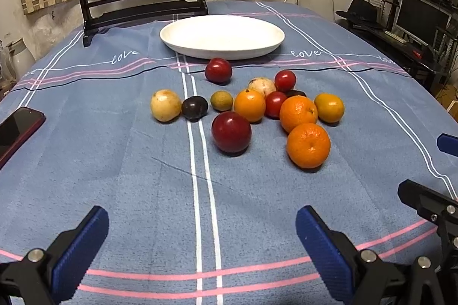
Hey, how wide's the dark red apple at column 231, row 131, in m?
0.038 m
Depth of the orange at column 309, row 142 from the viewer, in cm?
19.8 cm
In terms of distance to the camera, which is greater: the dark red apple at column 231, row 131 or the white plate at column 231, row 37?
the white plate
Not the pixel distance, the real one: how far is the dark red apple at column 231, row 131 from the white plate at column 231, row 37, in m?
0.335 m
